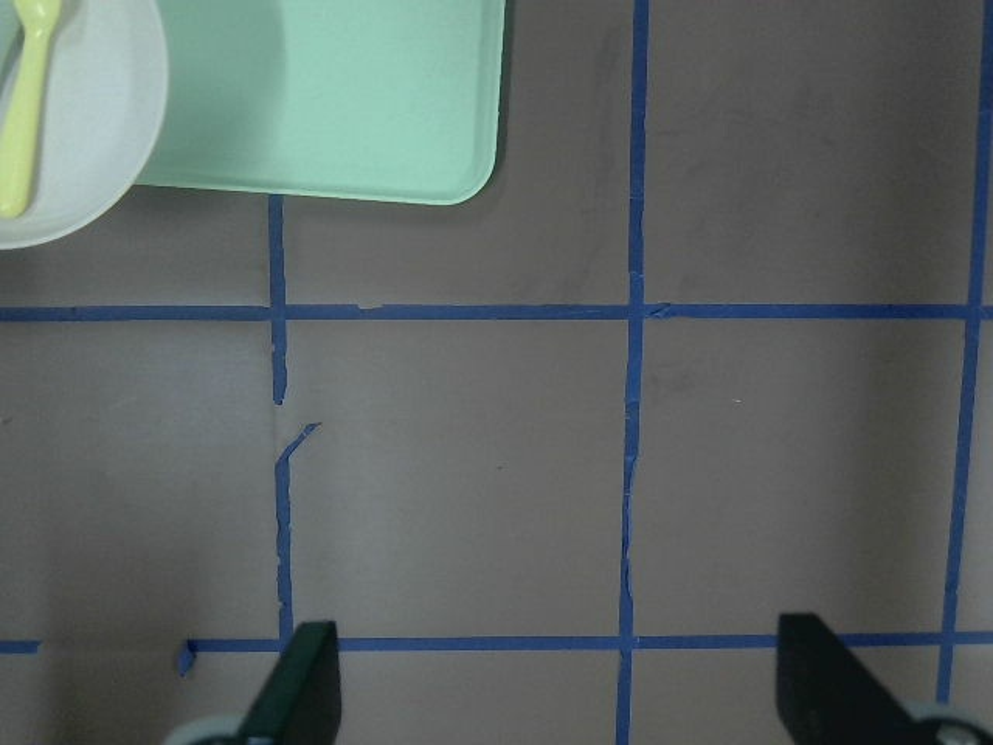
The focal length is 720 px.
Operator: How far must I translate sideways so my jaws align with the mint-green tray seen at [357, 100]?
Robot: 10.6 cm left.
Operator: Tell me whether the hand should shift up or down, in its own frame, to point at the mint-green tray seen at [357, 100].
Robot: Up.
